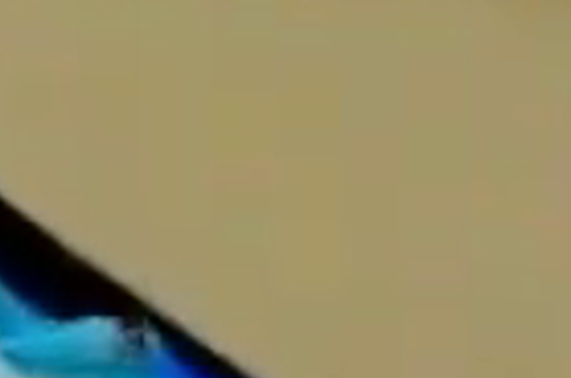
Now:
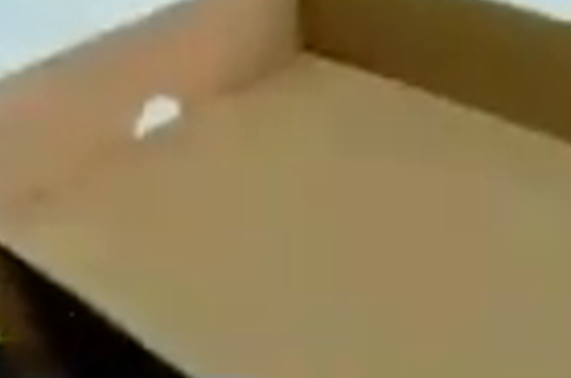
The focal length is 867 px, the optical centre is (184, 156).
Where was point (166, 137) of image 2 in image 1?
out of view
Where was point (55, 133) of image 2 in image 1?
out of view
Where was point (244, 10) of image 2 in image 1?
out of view
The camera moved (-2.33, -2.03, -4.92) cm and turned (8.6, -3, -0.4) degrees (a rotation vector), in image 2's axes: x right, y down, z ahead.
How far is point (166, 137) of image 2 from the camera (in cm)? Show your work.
In image 1: out of view, so can't triangulate
Depth by eye: about 29.6 cm
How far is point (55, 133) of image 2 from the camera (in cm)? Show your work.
In image 1: out of view, so can't triangulate
Depth by eye: about 27.6 cm
